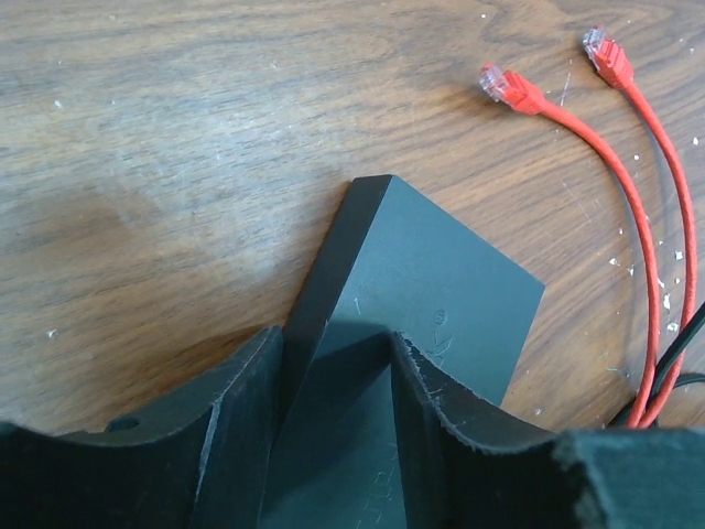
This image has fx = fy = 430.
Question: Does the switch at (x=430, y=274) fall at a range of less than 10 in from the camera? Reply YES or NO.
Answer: YES

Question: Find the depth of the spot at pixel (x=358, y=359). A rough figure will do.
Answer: approximately 6 in

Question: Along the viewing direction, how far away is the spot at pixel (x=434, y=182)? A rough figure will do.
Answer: approximately 7 in

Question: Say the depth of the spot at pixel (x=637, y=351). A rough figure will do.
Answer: approximately 12 in

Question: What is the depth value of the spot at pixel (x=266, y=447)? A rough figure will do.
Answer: approximately 4 in

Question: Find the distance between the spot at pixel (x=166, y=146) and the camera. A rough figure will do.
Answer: approximately 5 in

